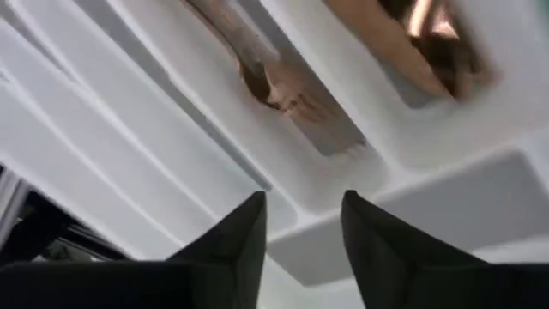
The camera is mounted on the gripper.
Operator: So how far away from us is the spot at 240,167 in this picture? Tell me briefly.
Robot: The camera is 201 mm from the spot at 240,167.
Operator: Camera-to-spot at 325,60 range? Tell me briefly.
Robot: Maybe 121 mm.
Operator: How far into the scene is the spot at 234,33, counting from the camera? Tell me briefly.
Robot: About 147 mm.
Operator: depth of the spot at 72,144
Tell me briefly.
Robot: It's roughly 204 mm from the lens.
Operator: Which of the spot at 413,40 and the spot at 188,150 is at the front, depth-wise? Tell me briefly.
Robot: Should be the spot at 413,40.
Operator: How far does the spot at 72,144 sit from the spot at 413,40? Tell me briefly.
Robot: It's about 231 mm.
Operator: For this image, determine the depth of the spot at 316,15. Tell me briefly.
Robot: 119 mm, roughly.
Operator: The spot at 240,167 to the spot at 234,33, how far? Tell me briefly.
Robot: Around 91 mm, point to point.
